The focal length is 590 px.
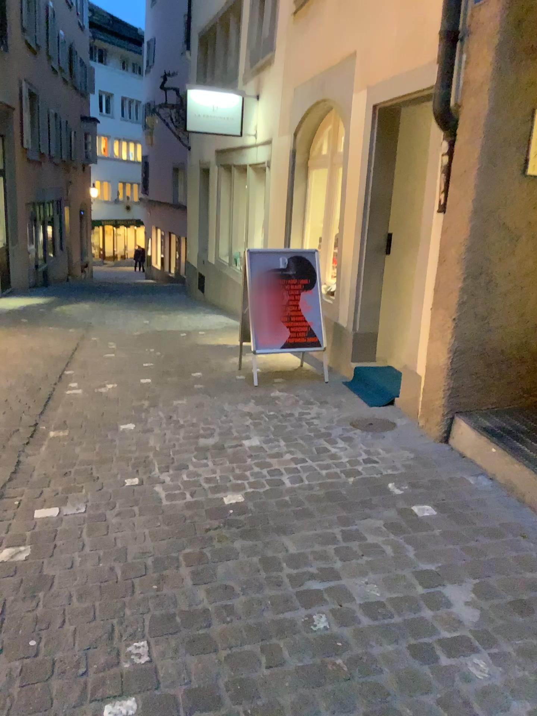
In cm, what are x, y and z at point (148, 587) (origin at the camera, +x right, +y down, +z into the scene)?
(-43, 85, 212)

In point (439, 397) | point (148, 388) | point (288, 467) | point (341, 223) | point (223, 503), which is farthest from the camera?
point (341, 223)

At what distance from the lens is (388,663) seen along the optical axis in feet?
5.88

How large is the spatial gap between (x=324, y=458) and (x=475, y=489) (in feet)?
2.61

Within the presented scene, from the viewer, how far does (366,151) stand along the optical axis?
15.1 ft

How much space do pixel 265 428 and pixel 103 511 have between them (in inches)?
52.1

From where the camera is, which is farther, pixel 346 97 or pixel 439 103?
pixel 346 97

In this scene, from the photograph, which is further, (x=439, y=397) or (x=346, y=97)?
(x=346, y=97)

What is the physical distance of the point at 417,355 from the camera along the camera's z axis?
382 centimetres

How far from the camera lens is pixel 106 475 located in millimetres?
3027

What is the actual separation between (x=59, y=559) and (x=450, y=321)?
2289 millimetres

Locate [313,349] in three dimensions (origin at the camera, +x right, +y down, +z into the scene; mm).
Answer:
(383, -4, 4957)

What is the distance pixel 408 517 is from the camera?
2.64 meters

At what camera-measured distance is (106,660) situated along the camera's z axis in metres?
1.78

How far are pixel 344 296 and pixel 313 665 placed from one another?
342 cm

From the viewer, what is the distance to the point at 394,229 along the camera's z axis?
16.3 feet

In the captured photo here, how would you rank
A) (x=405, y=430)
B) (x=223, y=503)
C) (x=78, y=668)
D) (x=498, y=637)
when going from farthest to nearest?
(x=405, y=430) → (x=223, y=503) → (x=498, y=637) → (x=78, y=668)

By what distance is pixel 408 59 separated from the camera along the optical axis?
12.7ft

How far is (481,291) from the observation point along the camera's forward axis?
3.34 m

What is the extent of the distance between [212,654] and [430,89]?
326 cm

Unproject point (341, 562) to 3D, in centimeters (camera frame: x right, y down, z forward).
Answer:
(29, 82, 230)

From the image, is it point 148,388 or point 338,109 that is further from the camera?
point 338,109

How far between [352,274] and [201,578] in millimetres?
3134
